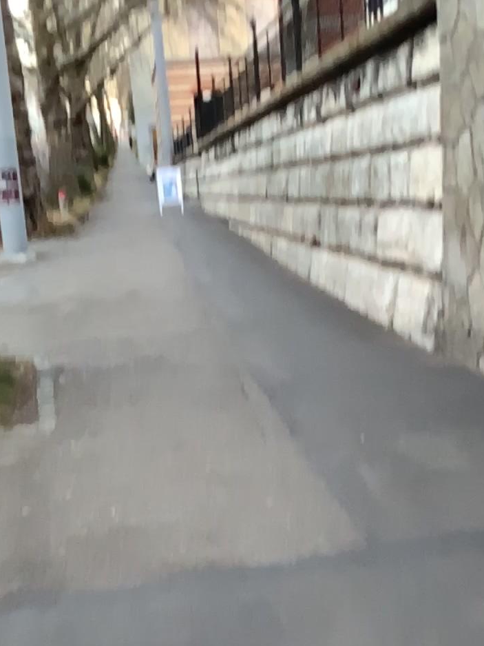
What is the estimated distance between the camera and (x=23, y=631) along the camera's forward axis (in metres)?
3.59

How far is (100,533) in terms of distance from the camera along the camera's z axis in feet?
14.8

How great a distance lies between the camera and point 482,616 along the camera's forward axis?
3.38m

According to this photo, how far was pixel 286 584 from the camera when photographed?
150 inches
